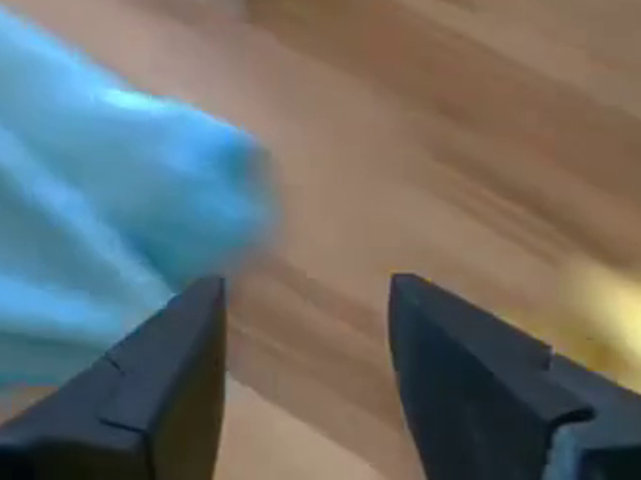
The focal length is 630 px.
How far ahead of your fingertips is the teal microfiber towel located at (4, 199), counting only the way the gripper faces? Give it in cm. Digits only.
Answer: 12
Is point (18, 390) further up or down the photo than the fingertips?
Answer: down
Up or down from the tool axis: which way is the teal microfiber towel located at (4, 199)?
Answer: down
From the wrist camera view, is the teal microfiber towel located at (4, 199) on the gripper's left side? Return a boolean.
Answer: true
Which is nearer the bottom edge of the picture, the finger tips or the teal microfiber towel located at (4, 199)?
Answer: the finger tips
